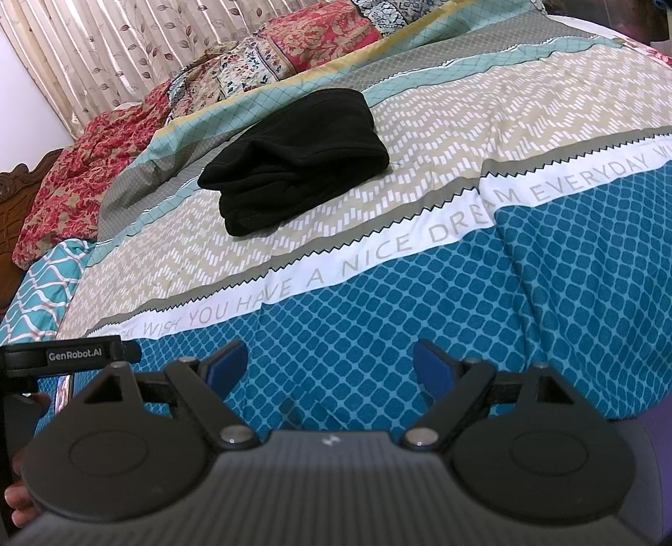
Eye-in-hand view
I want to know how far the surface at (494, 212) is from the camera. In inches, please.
7.9
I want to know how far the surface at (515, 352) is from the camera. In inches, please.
6.0
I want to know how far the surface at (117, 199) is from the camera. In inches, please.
29.7
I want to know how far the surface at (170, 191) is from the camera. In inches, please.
26.9
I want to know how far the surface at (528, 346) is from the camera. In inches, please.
5.8
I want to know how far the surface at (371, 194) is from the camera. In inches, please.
12.2
